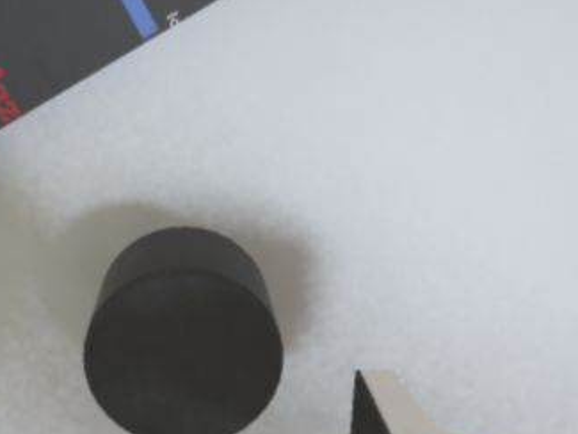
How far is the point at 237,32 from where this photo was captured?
163 millimetres

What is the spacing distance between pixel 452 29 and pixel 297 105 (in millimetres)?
39

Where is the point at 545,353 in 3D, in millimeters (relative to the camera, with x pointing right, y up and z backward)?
(67, -37, -198)

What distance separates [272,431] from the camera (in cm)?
19.4

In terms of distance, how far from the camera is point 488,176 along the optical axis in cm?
18.2

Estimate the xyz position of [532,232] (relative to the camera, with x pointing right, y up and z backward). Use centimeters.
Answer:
(6.0, -0.4, -18.8)

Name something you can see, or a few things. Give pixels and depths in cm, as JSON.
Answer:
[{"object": "cylinder", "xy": [184, 338], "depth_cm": 14.8}]

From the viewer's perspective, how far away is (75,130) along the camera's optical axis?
164 millimetres

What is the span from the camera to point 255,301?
14.8 cm

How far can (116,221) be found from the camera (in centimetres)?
17.2

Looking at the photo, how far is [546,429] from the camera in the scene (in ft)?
0.673

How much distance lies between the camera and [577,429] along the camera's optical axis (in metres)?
0.206

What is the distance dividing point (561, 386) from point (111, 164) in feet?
0.443
